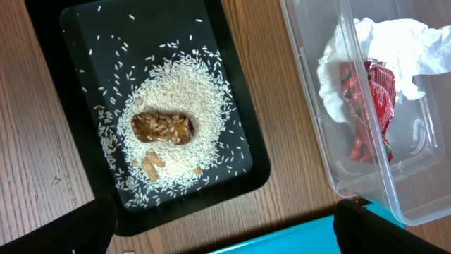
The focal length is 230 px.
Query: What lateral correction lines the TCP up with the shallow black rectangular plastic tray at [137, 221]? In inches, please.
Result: 4.1in left
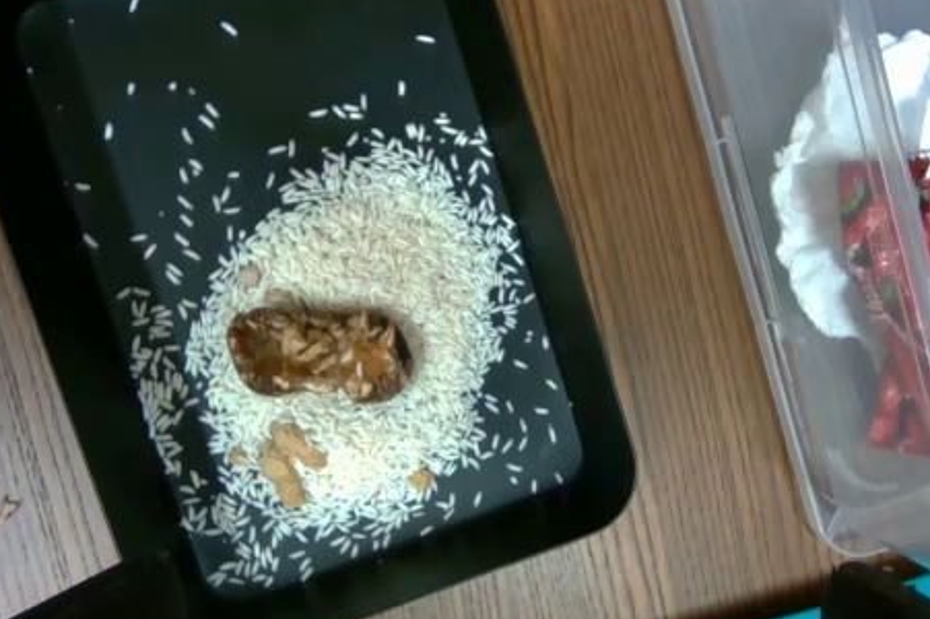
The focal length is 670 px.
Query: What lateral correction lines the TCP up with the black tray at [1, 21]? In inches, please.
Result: 7.4in left
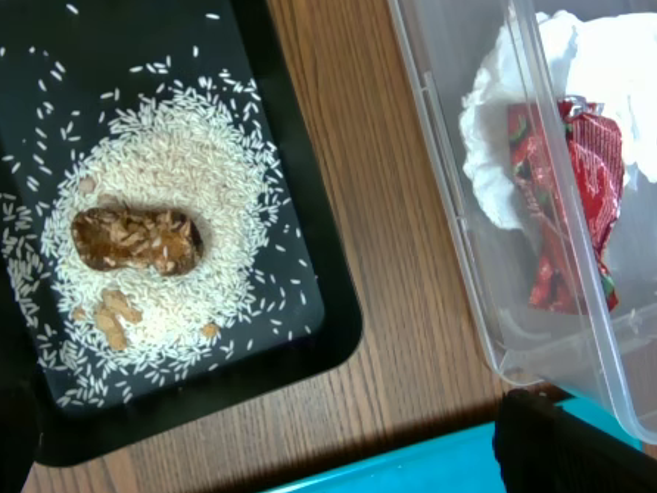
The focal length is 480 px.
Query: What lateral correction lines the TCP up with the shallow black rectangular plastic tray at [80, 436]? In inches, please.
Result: 4.1in left
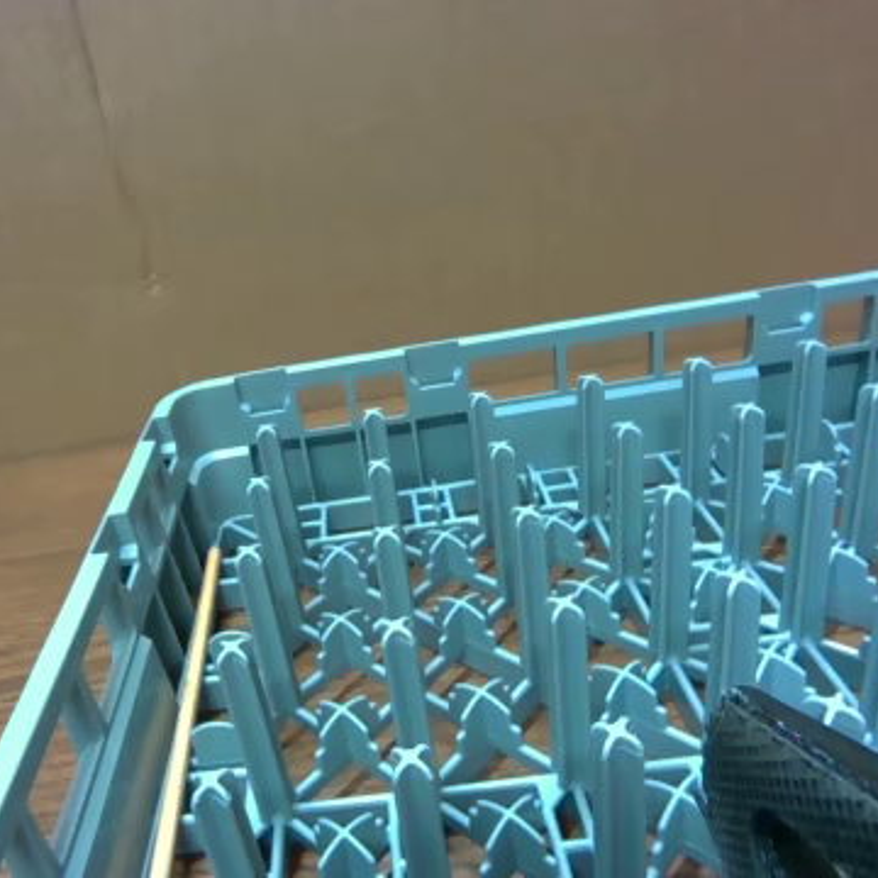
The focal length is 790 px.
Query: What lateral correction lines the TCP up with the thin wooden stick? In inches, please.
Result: 2.2in left
